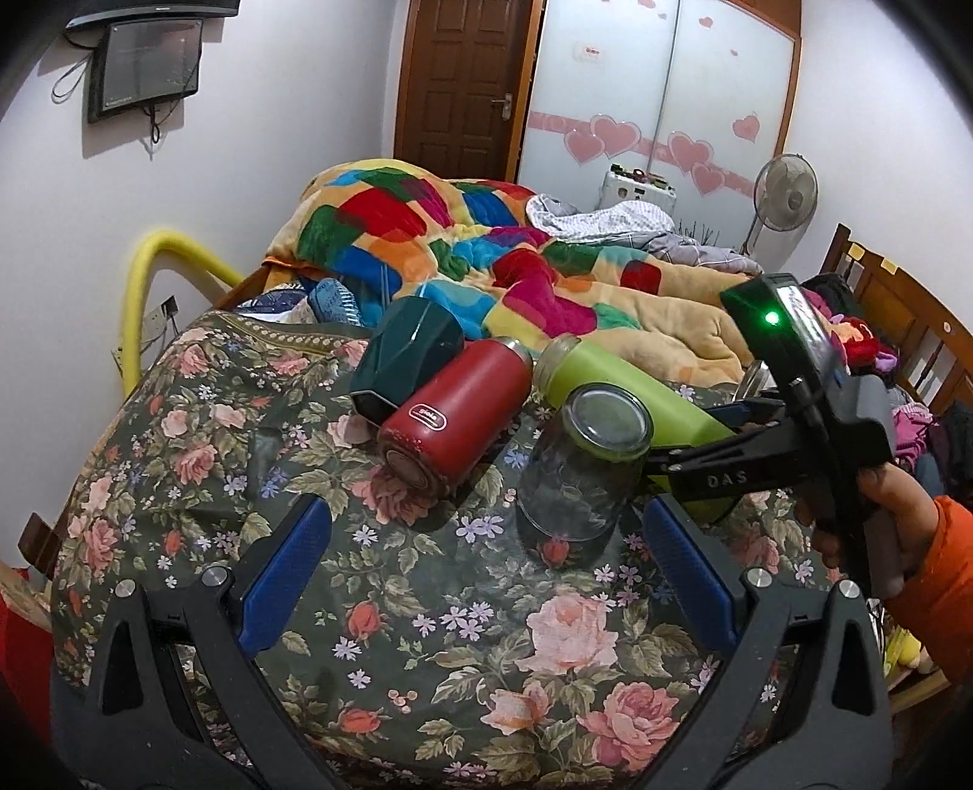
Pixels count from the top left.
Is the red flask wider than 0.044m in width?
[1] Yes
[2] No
1
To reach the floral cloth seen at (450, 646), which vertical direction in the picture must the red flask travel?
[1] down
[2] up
1
